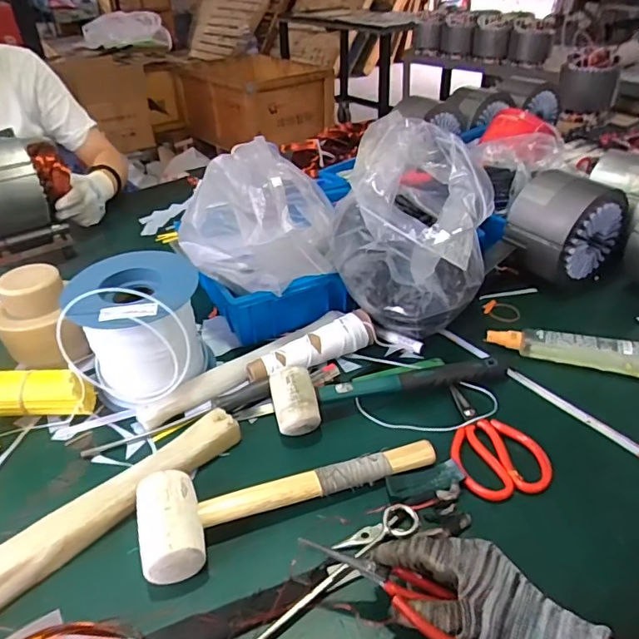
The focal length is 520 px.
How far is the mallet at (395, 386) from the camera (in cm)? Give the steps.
Edges: (318, 399), (493, 395)
Physical size ≈ 20.8 cm
Apparent size = √((493 − 318)² + (399 − 395)²) = 175 px
Distance from the camera = focal length × physical size ÷ apparent size = 520 × 20.8 ÷ 175 = 61.8 cm
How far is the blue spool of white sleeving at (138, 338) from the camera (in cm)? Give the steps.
Edges: (107, 257), (173, 388)
Physical size ≈ 17.3 cm
Apparent size = √((173 − 107)² + (388 − 257)²) = 147 px
Distance from the camera = focal length × physical size ÷ apparent size = 520 × 17.3 ÷ 147 = 61.2 cm
